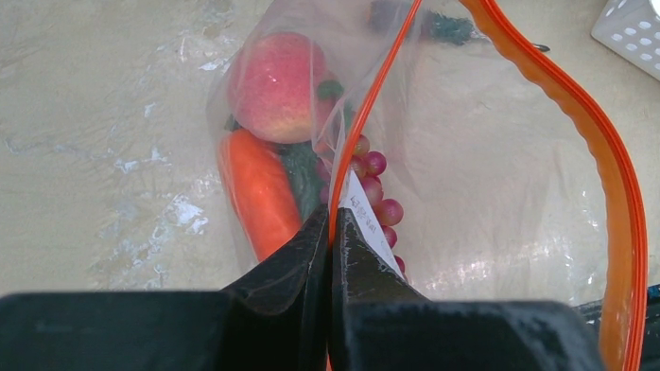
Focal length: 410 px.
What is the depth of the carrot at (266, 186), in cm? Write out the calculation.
True size ≈ 4.2 cm
Endpoints: (232, 203), (286, 177)
Apparent size = √((286 − 232)² + (203 − 177)²) = 60 px
Distance = focal length × true size / apparent size = 410 × 4.2 / 60 = 28.7 cm
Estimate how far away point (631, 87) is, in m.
0.358
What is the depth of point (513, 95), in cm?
35.1
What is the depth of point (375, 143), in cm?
34.1
